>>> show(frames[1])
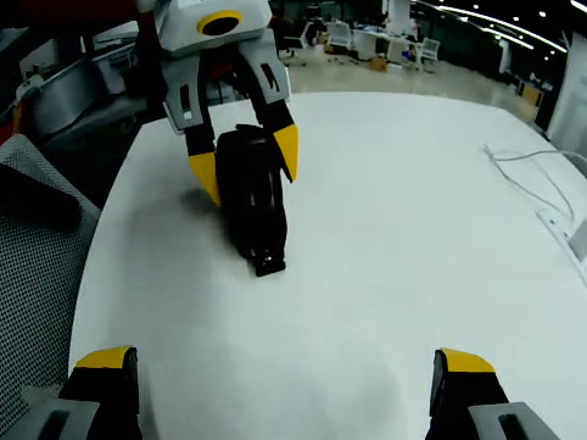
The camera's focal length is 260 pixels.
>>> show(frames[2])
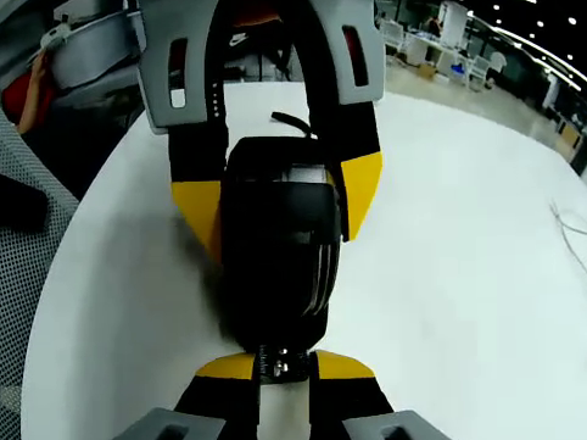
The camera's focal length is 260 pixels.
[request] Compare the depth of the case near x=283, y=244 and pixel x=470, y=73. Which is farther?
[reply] pixel x=470, y=73
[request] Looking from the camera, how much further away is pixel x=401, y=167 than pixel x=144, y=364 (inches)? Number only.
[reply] 4.6
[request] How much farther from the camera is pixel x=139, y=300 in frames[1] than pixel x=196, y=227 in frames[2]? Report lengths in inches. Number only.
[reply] 2.4
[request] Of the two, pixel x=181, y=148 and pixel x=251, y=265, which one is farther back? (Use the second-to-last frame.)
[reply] pixel x=181, y=148
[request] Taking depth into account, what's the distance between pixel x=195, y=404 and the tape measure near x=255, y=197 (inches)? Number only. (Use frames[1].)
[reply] 5.7
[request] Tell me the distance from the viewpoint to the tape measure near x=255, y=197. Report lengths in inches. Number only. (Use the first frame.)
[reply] 7.0
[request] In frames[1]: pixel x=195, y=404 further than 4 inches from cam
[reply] yes
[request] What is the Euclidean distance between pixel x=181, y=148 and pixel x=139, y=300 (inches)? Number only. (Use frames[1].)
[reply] 9.6
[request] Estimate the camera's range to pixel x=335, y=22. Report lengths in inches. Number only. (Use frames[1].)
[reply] 130.4
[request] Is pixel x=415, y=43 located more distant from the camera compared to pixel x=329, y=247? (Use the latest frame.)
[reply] yes
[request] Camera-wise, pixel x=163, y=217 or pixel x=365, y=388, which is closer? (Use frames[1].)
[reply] pixel x=365, y=388
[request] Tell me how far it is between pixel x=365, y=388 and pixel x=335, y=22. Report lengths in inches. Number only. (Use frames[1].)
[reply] 184.3
